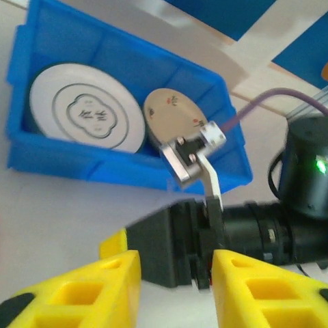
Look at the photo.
Comparing the cream plate located at <171, 116> with the plastic bin located at <90, 167>, the fingertips are nearer to the plastic bin.
To line the gripper up with the white plate located at <86, 110>, it needs to move 133 millimetres to the left.
The approach depth from the fingertips to the white plate located at <86, 110> is about 329 millimetres.
